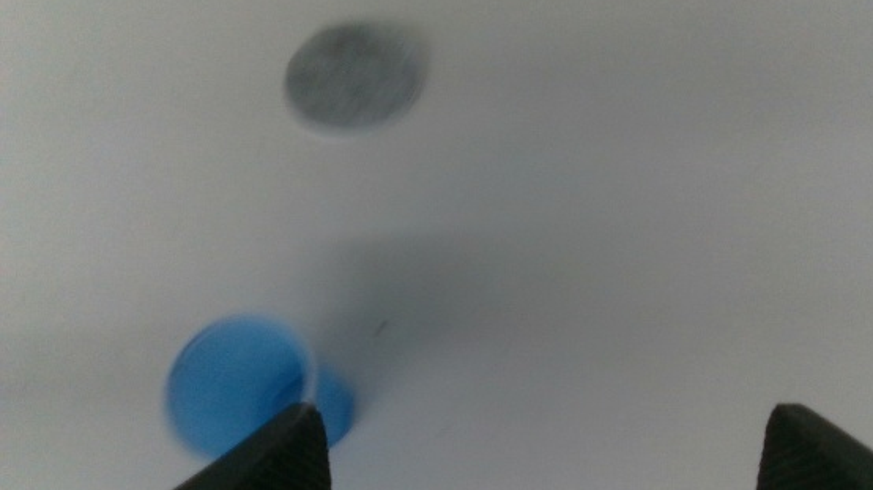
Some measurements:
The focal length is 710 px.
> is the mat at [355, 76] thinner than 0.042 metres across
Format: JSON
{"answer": false}
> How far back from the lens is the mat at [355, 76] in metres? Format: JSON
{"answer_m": 0.461}
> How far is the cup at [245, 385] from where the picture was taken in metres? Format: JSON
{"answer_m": 0.356}
